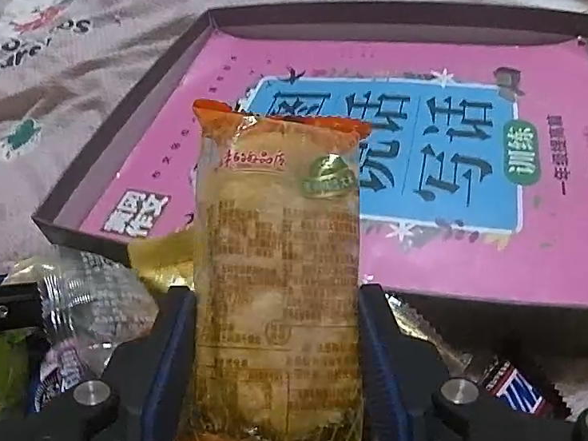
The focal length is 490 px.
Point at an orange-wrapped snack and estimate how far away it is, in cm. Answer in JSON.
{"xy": [276, 397], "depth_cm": 10.0}
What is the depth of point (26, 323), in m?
0.154
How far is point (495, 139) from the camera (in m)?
0.246
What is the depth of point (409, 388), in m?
0.080
